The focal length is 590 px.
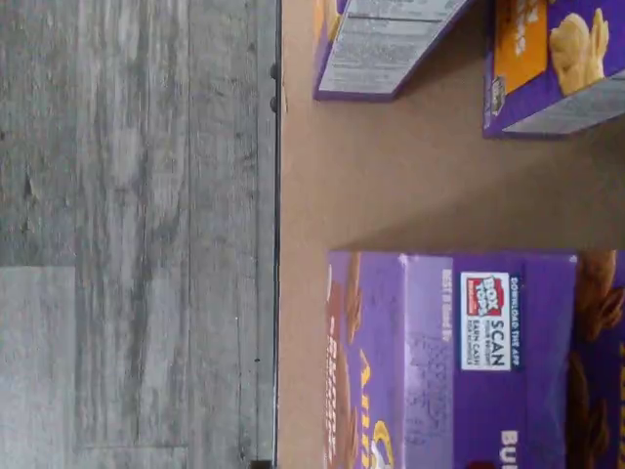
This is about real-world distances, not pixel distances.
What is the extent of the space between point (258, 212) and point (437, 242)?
13.1 cm

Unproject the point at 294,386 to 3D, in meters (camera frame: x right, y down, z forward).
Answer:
(-0.016, 0.084, 0.350)

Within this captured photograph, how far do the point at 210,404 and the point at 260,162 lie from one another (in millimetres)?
173

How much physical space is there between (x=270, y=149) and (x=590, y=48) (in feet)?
0.754

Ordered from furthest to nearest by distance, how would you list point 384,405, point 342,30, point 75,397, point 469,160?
point 75,397
point 469,160
point 342,30
point 384,405

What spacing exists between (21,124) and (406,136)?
0.259 m

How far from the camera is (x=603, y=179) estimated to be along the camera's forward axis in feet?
1.197

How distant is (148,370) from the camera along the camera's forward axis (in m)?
0.409

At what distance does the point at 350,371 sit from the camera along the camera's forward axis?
0.237 m

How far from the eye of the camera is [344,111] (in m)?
0.352

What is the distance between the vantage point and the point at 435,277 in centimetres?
15.0

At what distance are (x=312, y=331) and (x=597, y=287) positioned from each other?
16.5cm

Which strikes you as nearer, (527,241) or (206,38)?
(527,241)

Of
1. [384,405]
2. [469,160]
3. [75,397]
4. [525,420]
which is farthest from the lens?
[75,397]

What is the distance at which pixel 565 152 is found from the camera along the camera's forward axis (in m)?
0.363

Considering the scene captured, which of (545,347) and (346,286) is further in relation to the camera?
(346,286)

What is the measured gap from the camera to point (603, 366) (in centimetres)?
23.2

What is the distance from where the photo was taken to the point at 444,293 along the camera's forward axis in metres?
0.150

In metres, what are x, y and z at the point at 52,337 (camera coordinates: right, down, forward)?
(-0.183, 0.063, 0.403)

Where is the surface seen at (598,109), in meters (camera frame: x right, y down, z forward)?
(0.132, -0.064, 0.283)

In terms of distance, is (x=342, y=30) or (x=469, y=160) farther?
(x=469, y=160)

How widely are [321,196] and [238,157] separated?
0.304 ft

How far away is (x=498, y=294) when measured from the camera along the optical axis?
15.0cm
